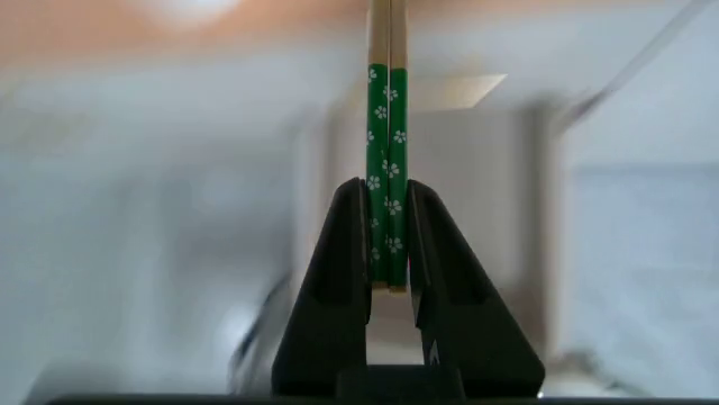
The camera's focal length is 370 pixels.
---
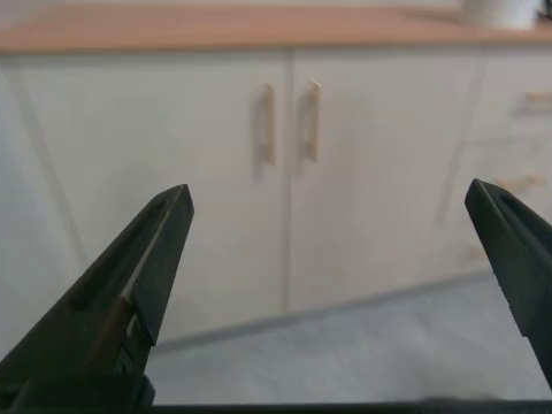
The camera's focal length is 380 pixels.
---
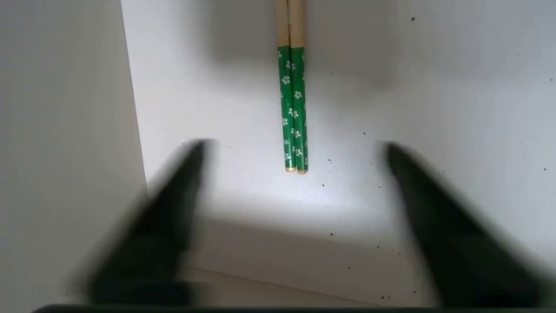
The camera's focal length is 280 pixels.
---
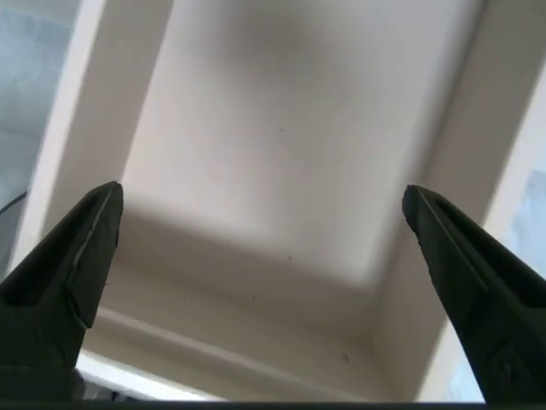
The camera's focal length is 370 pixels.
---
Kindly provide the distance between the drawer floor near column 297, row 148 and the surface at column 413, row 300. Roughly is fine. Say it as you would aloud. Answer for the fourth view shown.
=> nineteen centimetres
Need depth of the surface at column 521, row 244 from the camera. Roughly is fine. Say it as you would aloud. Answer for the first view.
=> fifty-nine centimetres
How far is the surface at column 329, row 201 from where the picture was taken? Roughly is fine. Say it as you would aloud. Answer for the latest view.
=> forty-two centimetres
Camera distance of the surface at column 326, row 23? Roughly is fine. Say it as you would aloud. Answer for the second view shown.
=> seventy-one centimetres
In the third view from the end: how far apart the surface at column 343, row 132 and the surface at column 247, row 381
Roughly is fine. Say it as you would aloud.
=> sixty-four centimetres
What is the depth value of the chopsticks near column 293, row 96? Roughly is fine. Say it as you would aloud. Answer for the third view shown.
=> sixteen centimetres
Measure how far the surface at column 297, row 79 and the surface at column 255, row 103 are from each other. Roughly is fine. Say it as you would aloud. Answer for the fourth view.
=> five centimetres
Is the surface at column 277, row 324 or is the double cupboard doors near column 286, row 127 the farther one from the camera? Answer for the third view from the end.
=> the surface at column 277, row 324
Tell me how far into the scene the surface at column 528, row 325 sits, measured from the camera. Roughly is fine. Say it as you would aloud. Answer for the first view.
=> fifty-seven centimetres
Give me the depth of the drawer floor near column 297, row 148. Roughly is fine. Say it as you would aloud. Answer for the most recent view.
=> forty-one centimetres
